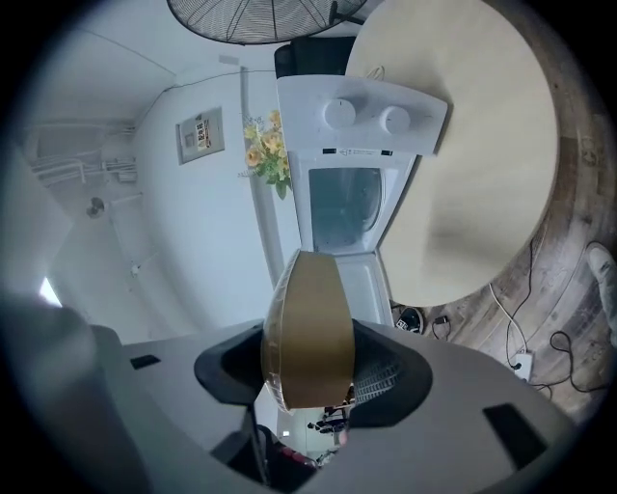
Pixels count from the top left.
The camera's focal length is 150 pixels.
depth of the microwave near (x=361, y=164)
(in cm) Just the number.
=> 22.8
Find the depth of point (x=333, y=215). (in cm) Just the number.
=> 58.8
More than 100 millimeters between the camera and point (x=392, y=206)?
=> yes
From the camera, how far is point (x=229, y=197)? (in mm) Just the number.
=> 1247
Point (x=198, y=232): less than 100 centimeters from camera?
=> no
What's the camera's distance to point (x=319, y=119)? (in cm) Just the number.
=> 14.3
